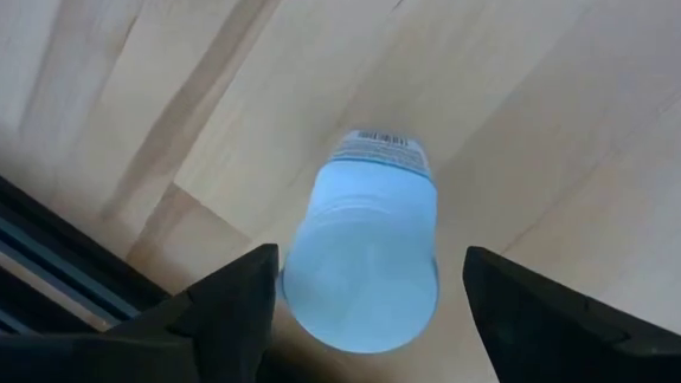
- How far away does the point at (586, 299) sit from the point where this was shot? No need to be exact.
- 68 mm.
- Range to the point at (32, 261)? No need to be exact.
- 194 mm.
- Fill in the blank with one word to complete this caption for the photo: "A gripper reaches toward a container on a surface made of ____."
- Wood
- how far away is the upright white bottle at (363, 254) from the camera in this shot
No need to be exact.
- 90 mm.
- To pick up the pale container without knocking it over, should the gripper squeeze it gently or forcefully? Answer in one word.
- Gently
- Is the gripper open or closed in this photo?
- The gripper is open.
